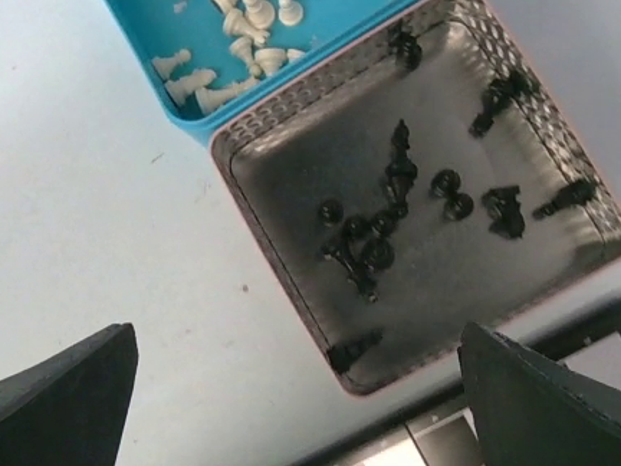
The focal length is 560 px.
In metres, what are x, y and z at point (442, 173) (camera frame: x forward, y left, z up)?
(0.339, -0.078, 0.035)

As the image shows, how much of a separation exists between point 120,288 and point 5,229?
9.6 cm

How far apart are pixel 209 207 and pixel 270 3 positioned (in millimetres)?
135

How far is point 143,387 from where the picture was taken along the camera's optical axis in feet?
1.181

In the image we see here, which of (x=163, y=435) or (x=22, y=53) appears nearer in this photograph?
(x=163, y=435)

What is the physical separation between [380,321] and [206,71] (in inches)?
7.47

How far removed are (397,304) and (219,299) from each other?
0.113 meters

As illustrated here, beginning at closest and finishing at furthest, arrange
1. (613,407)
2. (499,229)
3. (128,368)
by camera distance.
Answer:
(613,407), (128,368), (499,229)

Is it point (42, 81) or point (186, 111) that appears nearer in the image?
point (186, 111)

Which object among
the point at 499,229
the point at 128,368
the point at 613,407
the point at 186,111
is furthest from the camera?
the point at 186,111

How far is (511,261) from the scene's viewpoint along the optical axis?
33.1 cm

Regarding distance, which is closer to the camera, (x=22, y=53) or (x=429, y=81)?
(x=429, y=81)

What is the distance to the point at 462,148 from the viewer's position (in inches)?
13.51

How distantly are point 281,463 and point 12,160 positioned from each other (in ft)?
0.903

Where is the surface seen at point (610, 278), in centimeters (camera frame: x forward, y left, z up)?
(32.4, -17.3, -2.6)

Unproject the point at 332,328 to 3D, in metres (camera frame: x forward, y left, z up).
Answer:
(0.343, -0.014, -0.059)

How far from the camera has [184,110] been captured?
0.361m

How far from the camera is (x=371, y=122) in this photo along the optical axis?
351 millimetres

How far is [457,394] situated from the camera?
0.318 m

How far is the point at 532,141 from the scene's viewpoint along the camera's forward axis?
0.336 meters

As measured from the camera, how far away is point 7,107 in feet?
1.290

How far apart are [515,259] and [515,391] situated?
0.234m

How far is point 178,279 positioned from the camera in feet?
1.192
